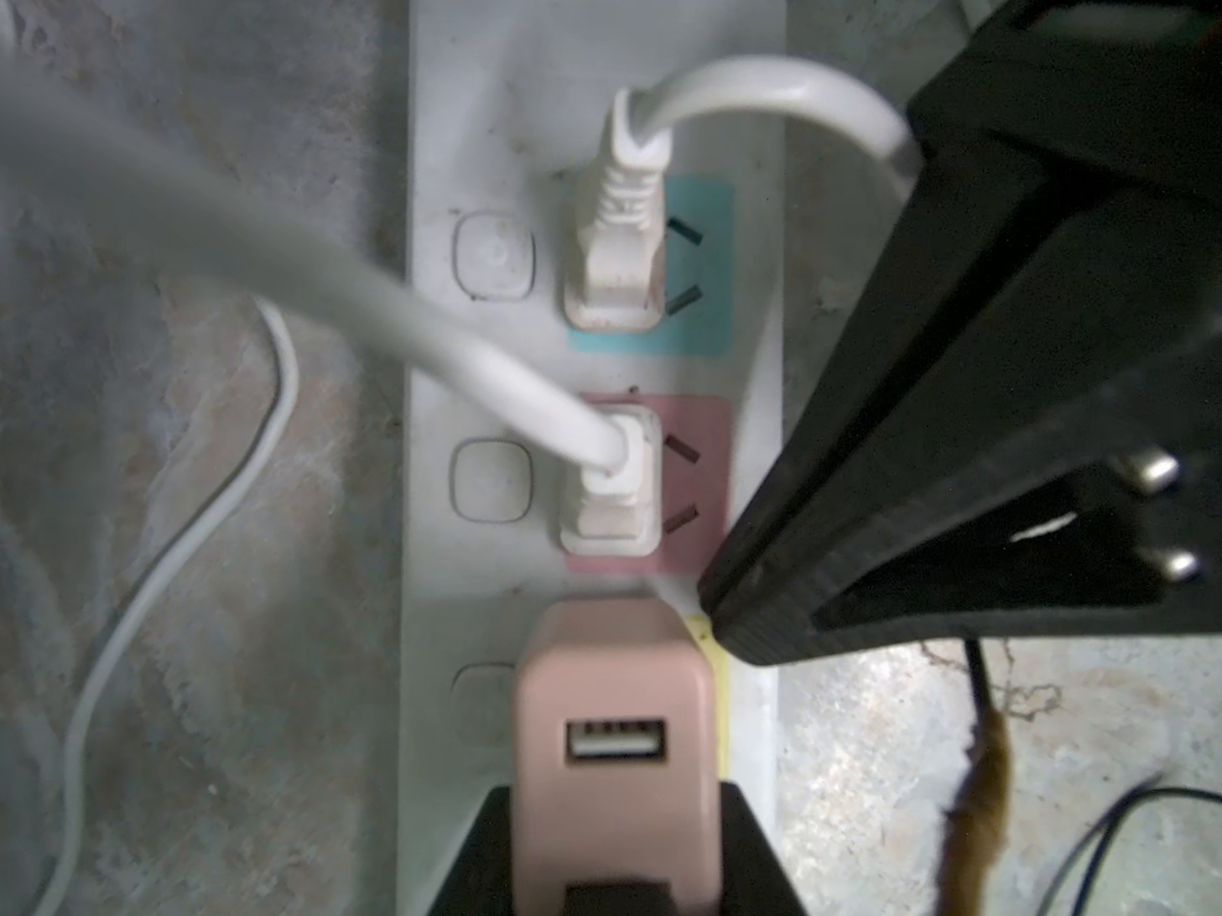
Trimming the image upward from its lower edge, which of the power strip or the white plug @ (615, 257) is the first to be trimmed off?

The white plug

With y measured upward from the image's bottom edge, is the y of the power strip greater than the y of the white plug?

Yes

